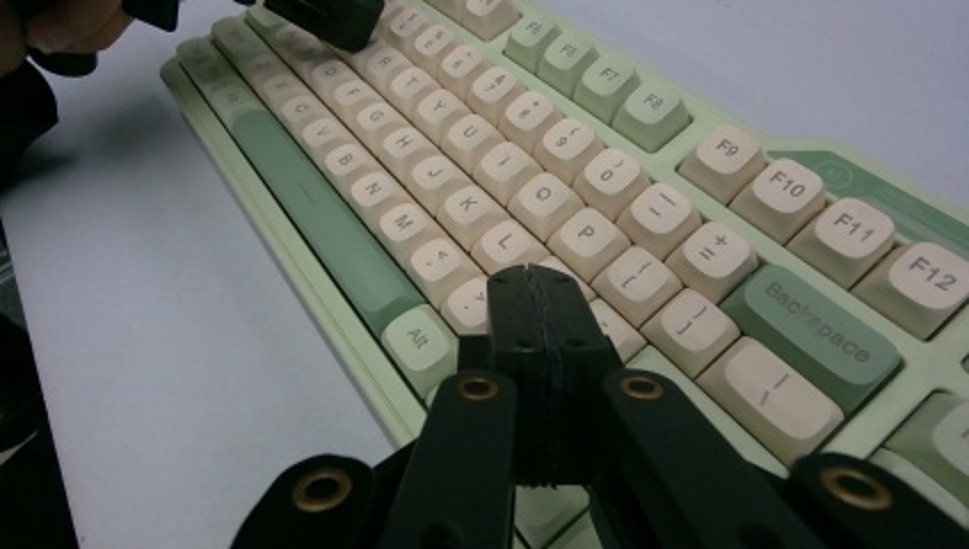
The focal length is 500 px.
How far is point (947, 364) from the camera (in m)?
0.114
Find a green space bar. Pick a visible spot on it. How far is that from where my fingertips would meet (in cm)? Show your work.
Where the fingertips would meet: pixel (522, 303), depth ~ 11.2 cm
Green space bar: pixel (375, 284), depth ~ 14.9 cm
Ahead = object depth - fingertip depth = 14.9 - 11.2 = 3.7 cm
Right of the fingertips ~ -4.1 cm
Down from the fingertips ~ -0.3 cm
Distance = sqrt(ahead**2 + right**2 + down**2) = sqrt(3.7**2 + (-4.1)**2 + (-0.3)**2) = 5.5 cm
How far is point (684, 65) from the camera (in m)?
0.216
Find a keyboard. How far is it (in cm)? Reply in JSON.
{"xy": [435, 158], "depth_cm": 16.9}
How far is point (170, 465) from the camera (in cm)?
15.8
